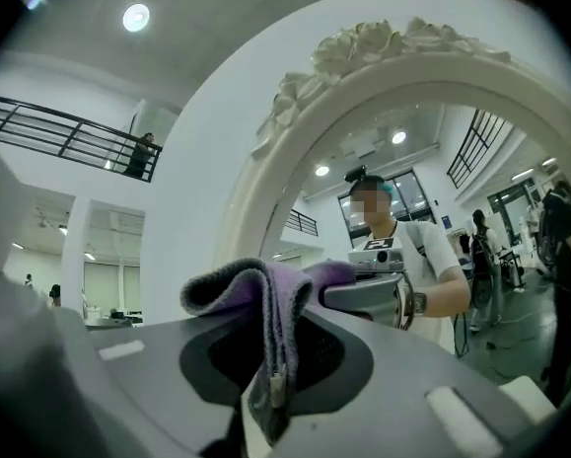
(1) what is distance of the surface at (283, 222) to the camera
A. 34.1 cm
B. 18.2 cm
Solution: B
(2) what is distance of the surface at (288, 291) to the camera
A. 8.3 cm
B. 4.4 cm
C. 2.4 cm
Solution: A
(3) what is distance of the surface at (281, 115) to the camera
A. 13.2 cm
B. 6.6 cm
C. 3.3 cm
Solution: A
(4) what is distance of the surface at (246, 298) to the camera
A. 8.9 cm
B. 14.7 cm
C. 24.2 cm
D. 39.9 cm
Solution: A
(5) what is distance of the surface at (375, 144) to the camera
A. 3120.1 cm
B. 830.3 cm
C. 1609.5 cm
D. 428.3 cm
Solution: D
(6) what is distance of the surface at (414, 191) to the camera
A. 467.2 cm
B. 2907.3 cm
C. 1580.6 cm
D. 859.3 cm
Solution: A
